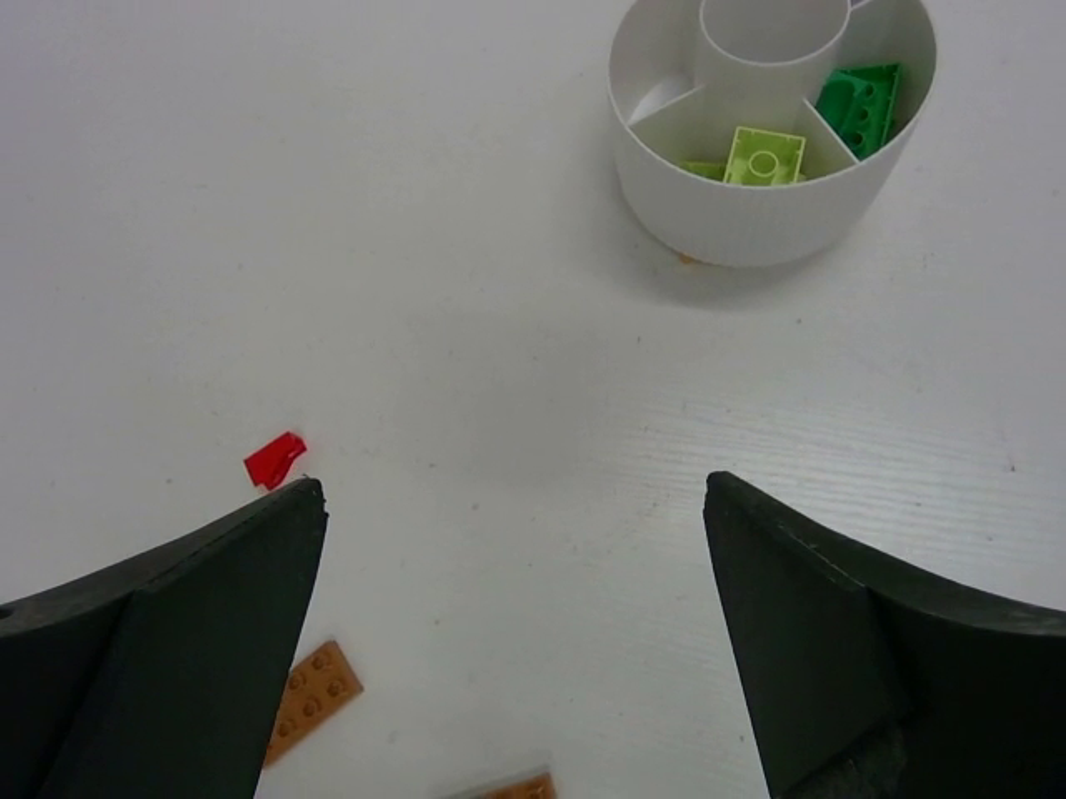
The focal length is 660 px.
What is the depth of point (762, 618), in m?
0.111
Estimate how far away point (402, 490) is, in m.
0.372
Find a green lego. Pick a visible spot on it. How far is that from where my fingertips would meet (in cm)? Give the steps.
Where the fingertips would meet: at (513, 489), depth ≈ 14.9 cm
Green lego: at (763, 157), depth ≈ 30.2 cm
Forward = object depth - fingertip depth = 30.2 - 14.9 = 15.3 cm
Right of the fingertips ≈ 11.0 cm
Down from the fingertips ≈ -13.3 cm
Total distance = √(forward² + right² + down²) = √(15.3² + 11.0² + (-13.3)²) = 23.1 cm
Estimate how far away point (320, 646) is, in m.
0.351
